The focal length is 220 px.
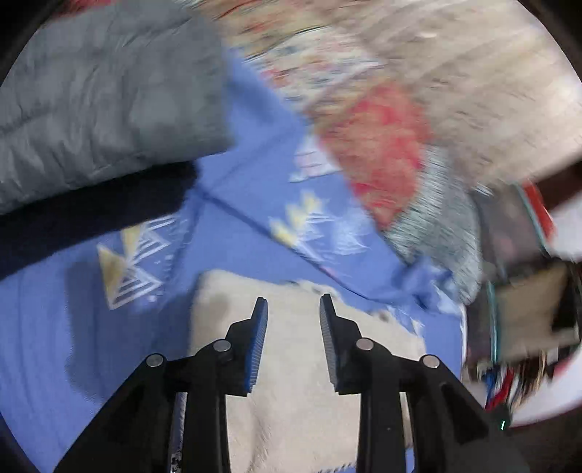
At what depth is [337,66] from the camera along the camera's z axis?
1.085ft

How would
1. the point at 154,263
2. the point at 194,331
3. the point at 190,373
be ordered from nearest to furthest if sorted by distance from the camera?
the point at 190,373 → the point at 194,331 → the point at 154,263

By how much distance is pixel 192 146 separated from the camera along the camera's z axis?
0.167 meters

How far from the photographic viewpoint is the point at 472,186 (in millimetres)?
1039

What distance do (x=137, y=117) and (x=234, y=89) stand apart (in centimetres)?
22.1

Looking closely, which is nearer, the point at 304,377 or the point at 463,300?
the point at 304,377

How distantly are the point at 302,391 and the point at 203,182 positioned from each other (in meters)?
0.293

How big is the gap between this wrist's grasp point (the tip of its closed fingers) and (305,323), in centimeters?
14.1

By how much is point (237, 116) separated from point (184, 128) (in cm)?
17.9

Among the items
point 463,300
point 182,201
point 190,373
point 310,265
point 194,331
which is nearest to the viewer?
point 190,373

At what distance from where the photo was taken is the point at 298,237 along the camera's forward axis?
1.146ft

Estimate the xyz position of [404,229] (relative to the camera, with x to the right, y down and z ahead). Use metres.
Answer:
(0.258, -0.042, 0.465)

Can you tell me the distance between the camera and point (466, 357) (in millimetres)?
683

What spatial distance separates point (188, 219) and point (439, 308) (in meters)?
0.742

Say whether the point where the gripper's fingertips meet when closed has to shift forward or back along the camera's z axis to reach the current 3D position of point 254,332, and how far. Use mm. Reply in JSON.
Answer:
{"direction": "back", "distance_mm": 41}

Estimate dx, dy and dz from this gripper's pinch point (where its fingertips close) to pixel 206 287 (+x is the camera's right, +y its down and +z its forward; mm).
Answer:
(-88, 6, 85)

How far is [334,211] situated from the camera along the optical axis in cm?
40.1

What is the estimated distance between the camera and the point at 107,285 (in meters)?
0.175

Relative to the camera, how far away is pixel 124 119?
4.39 inches

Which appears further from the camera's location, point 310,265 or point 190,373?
point 310,265

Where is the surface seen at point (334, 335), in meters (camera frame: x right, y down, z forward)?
(0.018, 0.036, 0.086)

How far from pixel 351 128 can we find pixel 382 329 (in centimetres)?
37.3

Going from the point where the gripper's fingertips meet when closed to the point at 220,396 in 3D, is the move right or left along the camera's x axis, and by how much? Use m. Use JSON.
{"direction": "left", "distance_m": 0.021}

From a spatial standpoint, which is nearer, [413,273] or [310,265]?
[310,265]

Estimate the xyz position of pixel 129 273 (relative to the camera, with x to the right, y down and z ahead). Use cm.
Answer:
(-17.6, 2.8, 19.5)

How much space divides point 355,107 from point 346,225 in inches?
9.45

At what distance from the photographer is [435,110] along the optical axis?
816 millimetres
